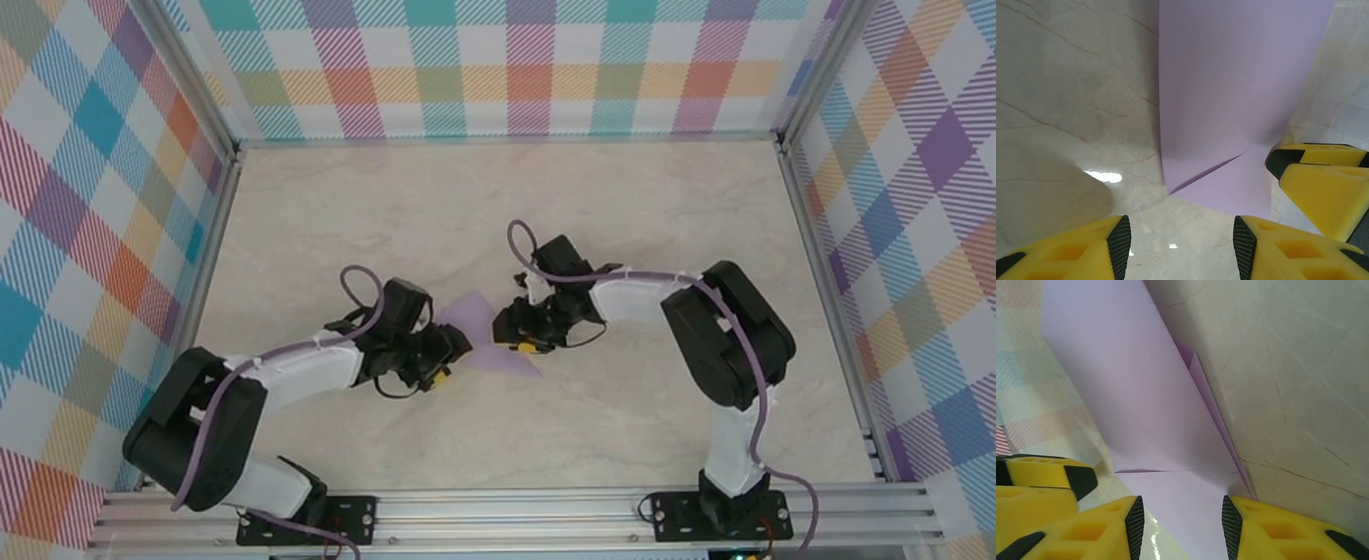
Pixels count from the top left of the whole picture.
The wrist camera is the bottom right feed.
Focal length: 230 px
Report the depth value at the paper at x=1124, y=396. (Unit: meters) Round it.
It's roughly 0.12 meters from the lens.

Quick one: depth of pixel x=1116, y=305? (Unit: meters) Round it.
It's 0.10 meters away.

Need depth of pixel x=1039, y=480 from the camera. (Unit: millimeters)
Close to 161 millimeters.

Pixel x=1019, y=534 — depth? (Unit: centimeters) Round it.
Estimated at 10 centimeters.

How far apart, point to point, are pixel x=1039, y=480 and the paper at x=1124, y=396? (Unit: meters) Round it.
The distance is about 0.10 meters.

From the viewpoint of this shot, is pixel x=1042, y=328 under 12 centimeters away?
No.

